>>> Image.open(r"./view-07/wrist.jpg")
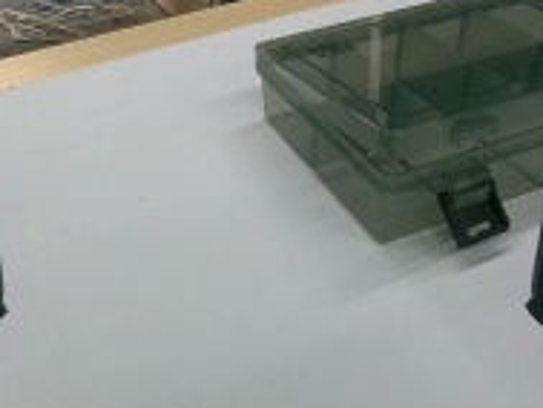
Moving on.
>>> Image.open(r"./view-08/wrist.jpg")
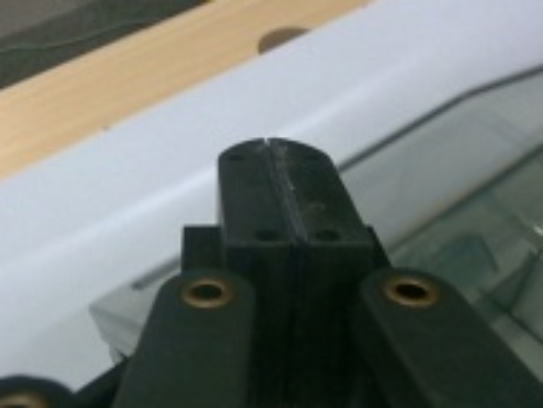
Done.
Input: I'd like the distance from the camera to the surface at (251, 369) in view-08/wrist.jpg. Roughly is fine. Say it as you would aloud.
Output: sixty-three millimetres
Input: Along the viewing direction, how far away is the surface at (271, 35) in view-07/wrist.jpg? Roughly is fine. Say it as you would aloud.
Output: four hundred seventy-three millimetres
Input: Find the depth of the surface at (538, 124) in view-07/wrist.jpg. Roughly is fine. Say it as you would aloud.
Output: three hundred one millimetres
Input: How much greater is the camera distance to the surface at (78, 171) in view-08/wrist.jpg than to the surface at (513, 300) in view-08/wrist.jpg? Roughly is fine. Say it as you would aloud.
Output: sixty-three millimetres
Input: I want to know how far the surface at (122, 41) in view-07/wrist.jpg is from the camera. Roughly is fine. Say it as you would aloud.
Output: five hundred eighteen millimetres
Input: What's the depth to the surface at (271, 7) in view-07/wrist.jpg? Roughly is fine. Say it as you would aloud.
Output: five hundred sixty-five millimetres
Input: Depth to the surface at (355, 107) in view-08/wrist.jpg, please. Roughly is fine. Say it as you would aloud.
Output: three hundred fifty-eight millimetres
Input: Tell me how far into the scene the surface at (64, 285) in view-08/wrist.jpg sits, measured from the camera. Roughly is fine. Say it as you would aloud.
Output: two hundred seventy-four millimetres
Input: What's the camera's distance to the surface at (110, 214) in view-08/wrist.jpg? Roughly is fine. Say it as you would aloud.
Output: three hundred one millimetres
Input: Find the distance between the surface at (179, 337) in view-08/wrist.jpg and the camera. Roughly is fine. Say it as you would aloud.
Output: sixty-four millimetres
